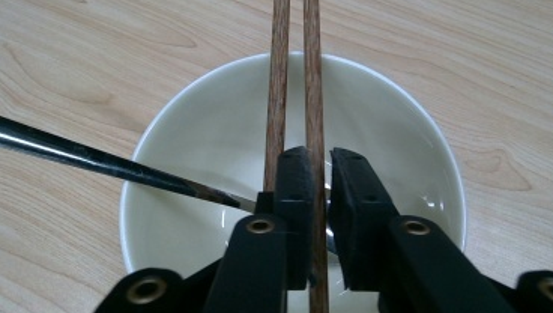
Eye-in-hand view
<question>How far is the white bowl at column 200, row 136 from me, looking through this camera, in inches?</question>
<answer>It's roughly 5.8 in from the lens.</answer>
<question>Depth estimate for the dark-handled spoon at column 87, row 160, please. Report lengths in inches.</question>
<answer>4.4 in, roughly.</answer>
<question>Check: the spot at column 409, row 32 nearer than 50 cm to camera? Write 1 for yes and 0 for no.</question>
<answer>1</answer>
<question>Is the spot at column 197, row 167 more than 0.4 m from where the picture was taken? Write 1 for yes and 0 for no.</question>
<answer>0</answer>
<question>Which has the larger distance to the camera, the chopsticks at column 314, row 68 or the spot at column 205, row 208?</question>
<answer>The spot at column 205, row 208.</answer>
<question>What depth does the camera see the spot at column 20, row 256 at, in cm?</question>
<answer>Somewhere near 18.3 cm.</answer>
